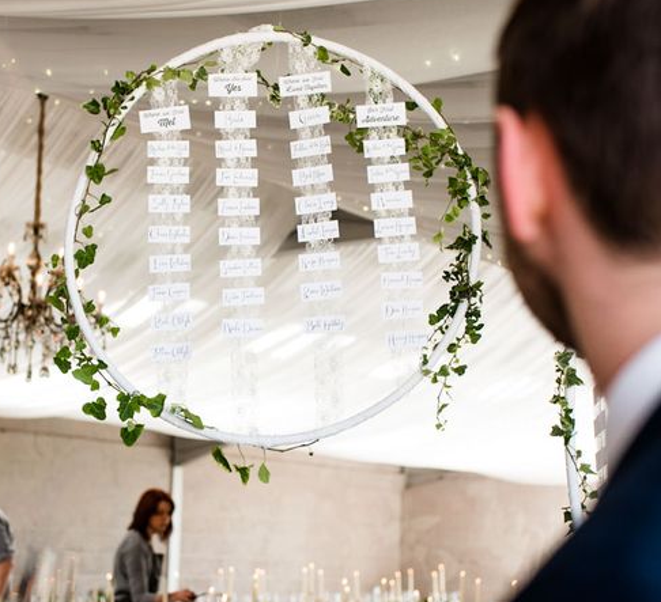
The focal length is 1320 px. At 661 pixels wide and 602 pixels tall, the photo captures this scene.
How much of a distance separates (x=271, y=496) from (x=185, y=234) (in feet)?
45.7

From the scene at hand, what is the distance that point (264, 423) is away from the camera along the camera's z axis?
11929 mm

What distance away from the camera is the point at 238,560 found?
16.5 meters

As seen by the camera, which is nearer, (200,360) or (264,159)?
(264,159)

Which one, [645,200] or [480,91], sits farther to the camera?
[480,91]

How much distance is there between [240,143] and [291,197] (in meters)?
4.89

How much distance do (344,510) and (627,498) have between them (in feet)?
58.0

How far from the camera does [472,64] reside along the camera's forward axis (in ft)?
15.4

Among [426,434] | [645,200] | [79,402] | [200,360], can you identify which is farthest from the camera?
[426,434]

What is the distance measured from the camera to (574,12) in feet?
2.79

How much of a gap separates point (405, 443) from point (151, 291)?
36.4ft

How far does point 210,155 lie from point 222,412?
17.6 ft

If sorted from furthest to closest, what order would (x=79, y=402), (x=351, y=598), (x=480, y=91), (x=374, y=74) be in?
(x=351, y=598) > (x=79, y=402) > (x=480, y=91) > (x=374, y=74)

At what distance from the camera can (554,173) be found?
89 cm

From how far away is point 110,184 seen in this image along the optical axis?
24.2 feet

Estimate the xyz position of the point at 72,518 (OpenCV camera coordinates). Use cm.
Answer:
(-285, 241, 1446)

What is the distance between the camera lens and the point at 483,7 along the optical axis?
452 cm

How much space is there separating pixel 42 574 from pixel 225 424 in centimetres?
610

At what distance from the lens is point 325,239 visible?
3.28 m

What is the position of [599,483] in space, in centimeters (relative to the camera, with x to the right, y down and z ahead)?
(74, 50, 366)

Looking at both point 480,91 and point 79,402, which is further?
point 79,402

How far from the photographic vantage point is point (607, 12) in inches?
32.9

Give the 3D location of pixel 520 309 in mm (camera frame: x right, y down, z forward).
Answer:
(1362, 60, 9583)
